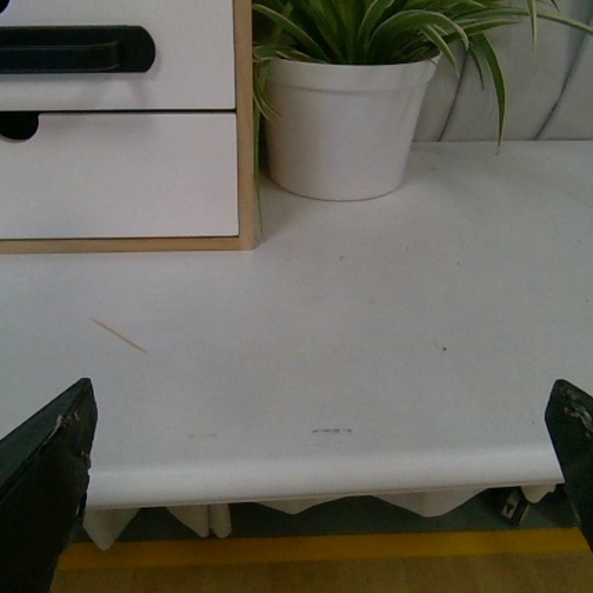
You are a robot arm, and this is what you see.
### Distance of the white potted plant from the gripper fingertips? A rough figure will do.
433 millimeters.

